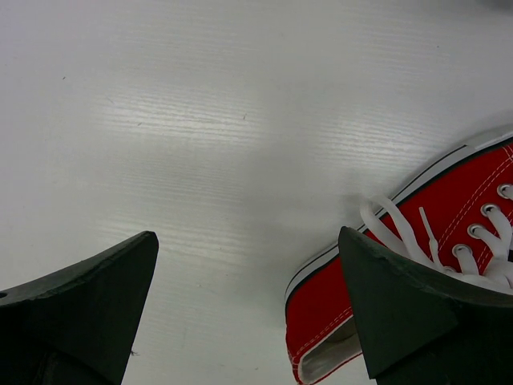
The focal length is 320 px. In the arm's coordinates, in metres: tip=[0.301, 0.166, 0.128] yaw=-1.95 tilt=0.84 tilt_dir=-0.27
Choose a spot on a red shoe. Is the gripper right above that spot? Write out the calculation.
Red shoe: at (466, 184)
Going straight down, the gripper lands at: (267, 213)
Error right in the picture ≈ 0.129 m
Error up in the picture ≈ 0.021 m
Picture right, in the arm's axes = (cos(yaw), sin(yaw)) = (cos(-1.95), sin(-1.95)) = (-0.370, -0.929)
Picture up, in the arm's axes = (-sin(yaw), cos(yaw)) = (0.929, -0.370)
Move = error right * picture right + error up * picture up = 0.129 * (-0.370, -0.929) + 0.021 * (0.929, -0.370) = (-0.028, -0.128) m
New position = tip + move = (0.301, 0.166) + (-0.028, -0.128) = (0.273, 0.038) m
Distance to move = sqrt((-0.028)^2 + (-0.128)^2) = 0.131 m
Lined up (within 0.02 m)? 0.131 >= 0.02, so no
